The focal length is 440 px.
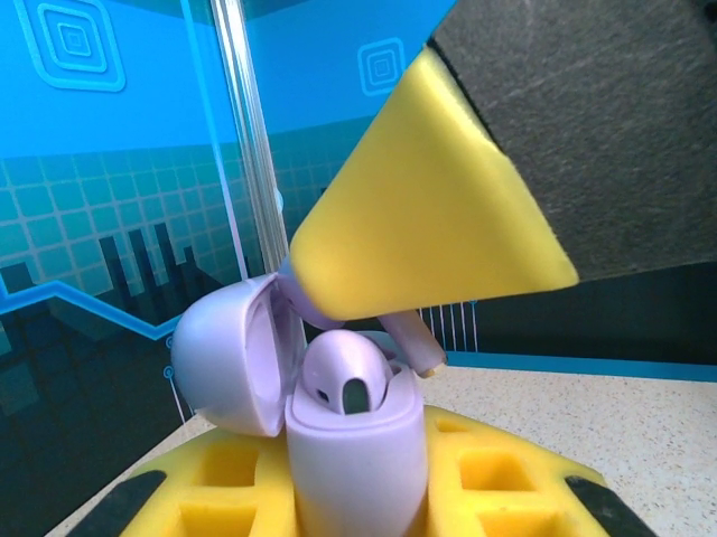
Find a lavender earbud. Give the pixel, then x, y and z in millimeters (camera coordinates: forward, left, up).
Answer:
(411, 339), at (82, -10, -13)

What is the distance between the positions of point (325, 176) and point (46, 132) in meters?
0.406

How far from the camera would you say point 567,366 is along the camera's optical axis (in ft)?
2.144

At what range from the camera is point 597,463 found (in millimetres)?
452

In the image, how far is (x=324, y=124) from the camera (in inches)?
29.18

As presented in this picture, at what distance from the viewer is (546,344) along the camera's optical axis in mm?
695

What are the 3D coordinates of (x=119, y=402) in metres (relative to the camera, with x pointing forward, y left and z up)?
(0.562, 0.311, -0.175)

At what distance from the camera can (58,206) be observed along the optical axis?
0.504 metres

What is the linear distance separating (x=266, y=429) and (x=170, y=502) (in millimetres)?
17

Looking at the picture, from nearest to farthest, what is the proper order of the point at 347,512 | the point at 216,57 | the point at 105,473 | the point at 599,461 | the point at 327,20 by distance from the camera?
the point at 347,512
the point at 599,461
the point at 105,473
the point at 327,20
the point at 216,57

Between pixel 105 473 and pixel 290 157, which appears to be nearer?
pixel 105 473

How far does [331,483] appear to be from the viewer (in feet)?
0.210

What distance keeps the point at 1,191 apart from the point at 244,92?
416 mm

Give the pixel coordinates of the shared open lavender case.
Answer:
[353,459]

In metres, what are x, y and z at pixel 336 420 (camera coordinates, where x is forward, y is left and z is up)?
(0.066, 0.003, -0.023)

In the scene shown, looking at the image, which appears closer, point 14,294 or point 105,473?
point 14,294

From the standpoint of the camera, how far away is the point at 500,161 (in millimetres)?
52

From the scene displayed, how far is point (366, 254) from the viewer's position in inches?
2.47

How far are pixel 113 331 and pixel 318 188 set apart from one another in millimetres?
400
